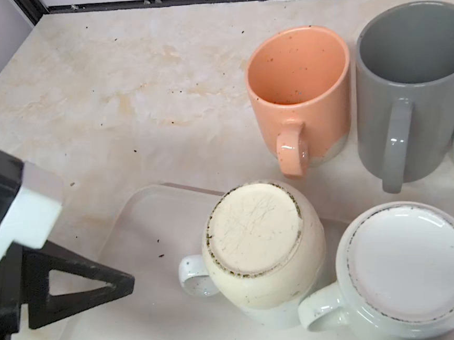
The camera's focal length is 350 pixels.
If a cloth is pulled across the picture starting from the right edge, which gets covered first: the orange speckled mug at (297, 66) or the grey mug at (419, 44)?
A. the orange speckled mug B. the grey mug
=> B
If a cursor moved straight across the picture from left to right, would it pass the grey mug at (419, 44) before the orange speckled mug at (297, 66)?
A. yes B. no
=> B
